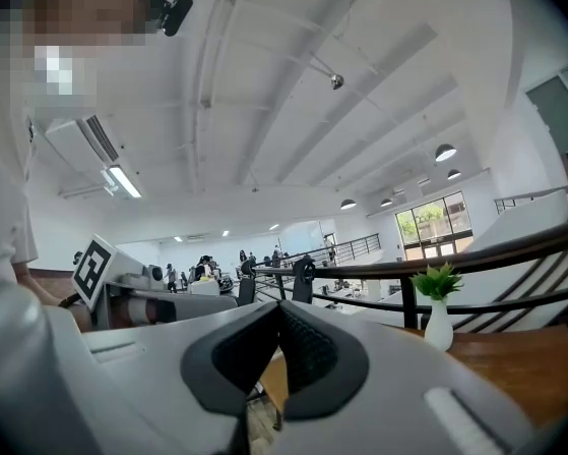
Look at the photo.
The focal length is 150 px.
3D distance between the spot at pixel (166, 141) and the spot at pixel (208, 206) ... 8 ft
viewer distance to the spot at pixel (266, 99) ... 7 ft
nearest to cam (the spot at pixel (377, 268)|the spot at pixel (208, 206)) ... the spot at pixel (377, 268)
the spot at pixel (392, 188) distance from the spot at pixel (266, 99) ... 19 ft
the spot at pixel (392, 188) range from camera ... 18 ft
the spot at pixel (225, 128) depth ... 9 ft
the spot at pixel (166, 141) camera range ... 8 ft
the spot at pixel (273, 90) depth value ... 7 ft
